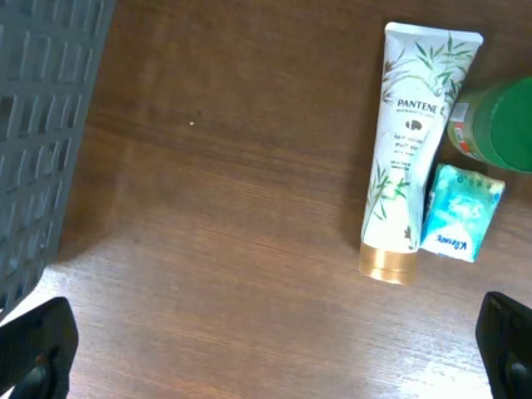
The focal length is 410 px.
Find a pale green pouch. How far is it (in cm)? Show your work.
Position in the image: (467, 192)
Opposite edges: (450, 256), (472, 172)
Span in pixels = √((472 − 450)² + (256 − 172)²) = 87 px
Real span ≈ 7.4 cm
Distance = focal length × real span / span in pixels = 410 × 7.4 / 87 = 34.9 cm
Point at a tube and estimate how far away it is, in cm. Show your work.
Position in the image: (430, 53)
Opposite edges: (402, 282), (434, 29)
Span in pixels = √((434 − 402)² + (282 − 29)²) = 255 px
Real span ≈ 21.0 cm
Distance = focal length × real span / span in pixels = 410 × 21.0 / 255 = 33.8 cm
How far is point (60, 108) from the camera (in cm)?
30.4
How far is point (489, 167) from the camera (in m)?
0.36
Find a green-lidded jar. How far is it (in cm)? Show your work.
Position in the image: (517, 128)
Opposite edges: (516, 80), (516, 171)
Span in pixels = 171 − 80 = 91 px
Real span ≈ 6.1 cm
Distance = focal length × real span / span in pixels = 410 × 6.1 / 91 = 27.5 cm
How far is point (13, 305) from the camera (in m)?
0.33
